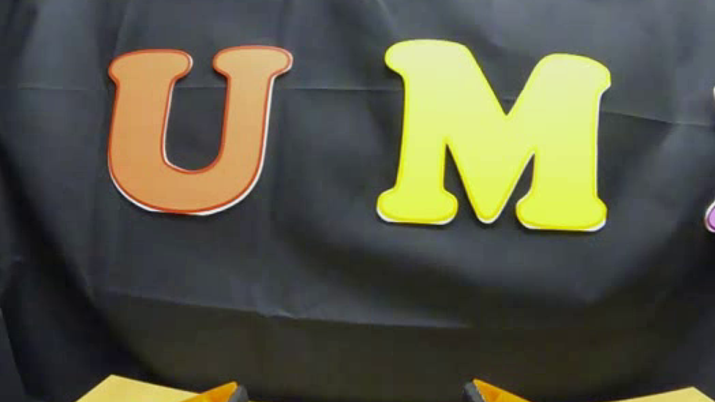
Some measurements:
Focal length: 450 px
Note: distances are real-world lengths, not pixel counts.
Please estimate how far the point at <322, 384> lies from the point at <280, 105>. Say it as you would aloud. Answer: Forty centimetres
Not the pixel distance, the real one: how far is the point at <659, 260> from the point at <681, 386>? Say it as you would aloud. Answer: Twenty-nine centimetres
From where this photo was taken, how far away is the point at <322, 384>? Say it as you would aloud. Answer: Fifty-two centimetres
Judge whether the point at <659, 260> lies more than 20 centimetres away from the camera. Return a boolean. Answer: True
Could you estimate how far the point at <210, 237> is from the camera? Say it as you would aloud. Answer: Fifty centimetres
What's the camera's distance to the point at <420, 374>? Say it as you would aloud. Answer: Fifty-two centimetres
